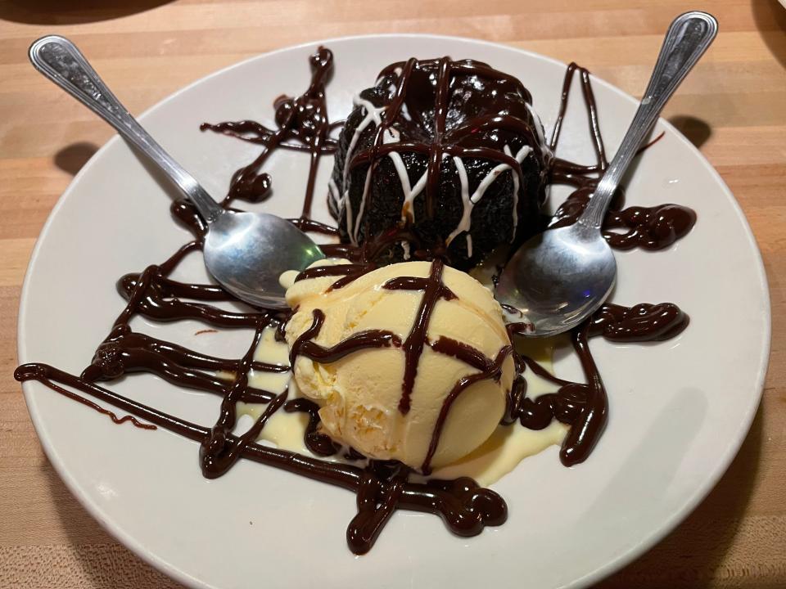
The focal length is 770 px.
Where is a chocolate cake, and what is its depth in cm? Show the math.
Position in the image: (441, 160)
Endpoints: (333, 173), (548, 149)
Span in the image = sqrt((548 - 333)^2 + (173 - 149)^2) = 216 px
True span ≈ 8.1 cm
Distance = focal length * true span / span in the image = 770 * 8.1 / 216 = 28.9 cm
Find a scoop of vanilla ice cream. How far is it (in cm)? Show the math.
Position in the image: (381, 369)
Endpoints: (286, 300), (501, 416)
Span in the image = sqrt((501 - 286)^2 + (416 - 300)^2) = 244 px
True span ≈ 8.0 cm
Distance = focal length * true span / span in the image = 770 * 8.0 / 244 = 25.2 cm
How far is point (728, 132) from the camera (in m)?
0.36
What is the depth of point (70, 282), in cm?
28.7
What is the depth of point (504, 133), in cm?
28.1
